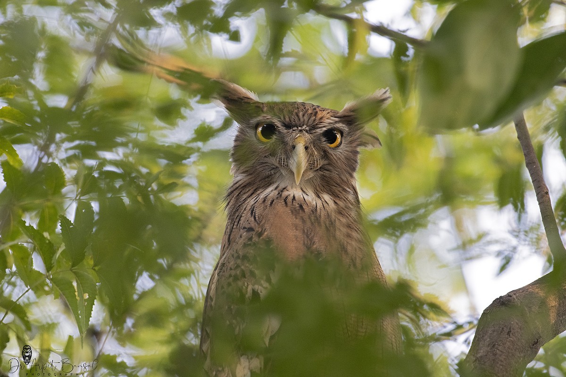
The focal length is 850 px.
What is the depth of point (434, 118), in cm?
70.4
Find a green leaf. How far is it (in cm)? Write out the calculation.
Position in the image: (84, 298)
Opposite edges: (82, 334), (85, 271)
Size in pixels = √((85 - 82)² + (334 - 271)²) = 63 px
True size ≈ 6.2 cm
Distance = focal length · true size / size in pixels = 850 · 6.2 / 63 = 83.7 cm
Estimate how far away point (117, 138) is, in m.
0.738
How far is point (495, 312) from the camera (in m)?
0.865
